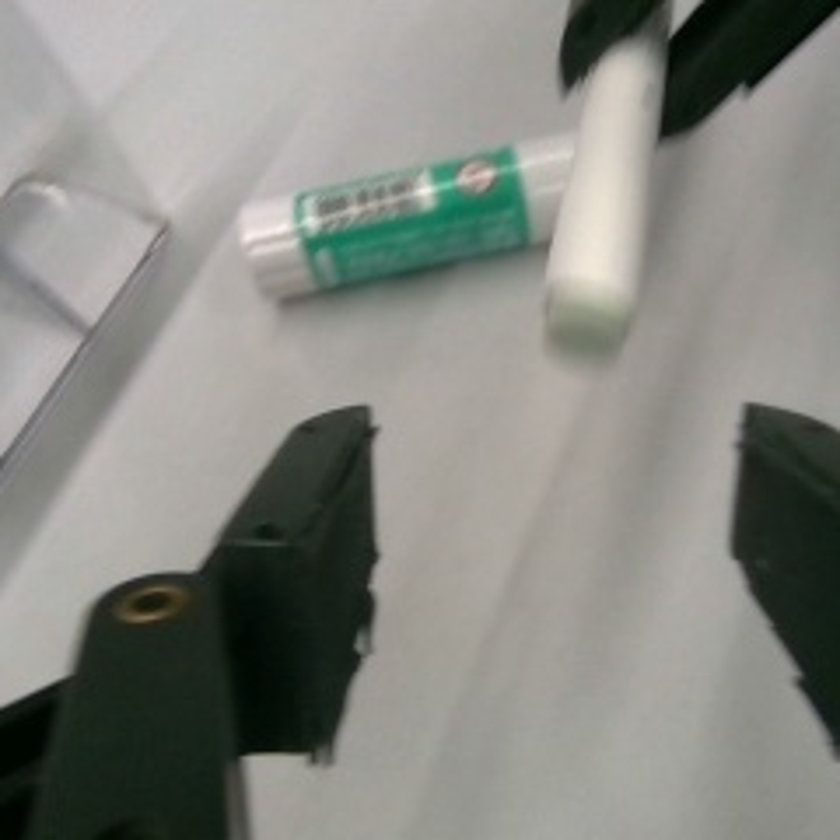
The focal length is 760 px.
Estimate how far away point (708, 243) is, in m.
0.202
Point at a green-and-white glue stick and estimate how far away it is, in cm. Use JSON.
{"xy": [407, 215], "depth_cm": 18.6}
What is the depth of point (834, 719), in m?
0.077
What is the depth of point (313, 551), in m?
0.072
